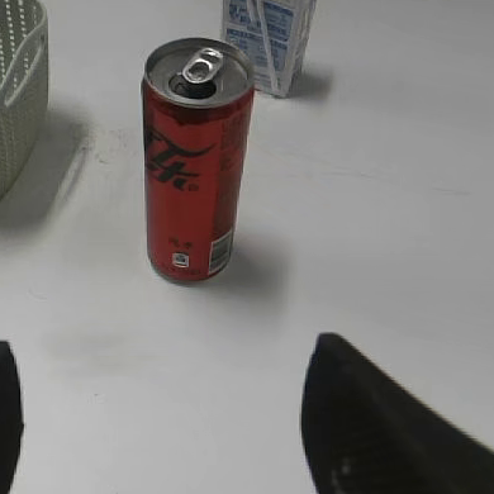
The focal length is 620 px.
For a 0.09 metres opening, is the can narrow enough? Yes or no?
yes
depth of the can
[metres]
0.29 metres, roughly.
